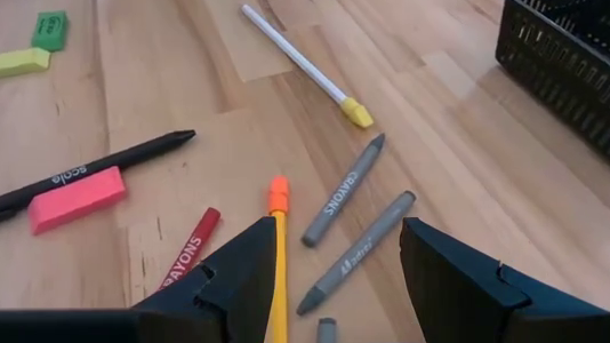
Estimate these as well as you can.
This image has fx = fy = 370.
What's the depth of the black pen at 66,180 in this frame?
Estimated at 20.5 centimeters.
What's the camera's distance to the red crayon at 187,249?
Somewhere near 18.5 centimeters.
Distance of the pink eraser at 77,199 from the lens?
Its depth is about 19.9 centimeters.
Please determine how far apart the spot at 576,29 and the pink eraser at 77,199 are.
~37.8 centimeters
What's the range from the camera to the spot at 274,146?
Maybe 23.1 centimeters.
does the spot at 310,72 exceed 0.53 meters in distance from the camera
no
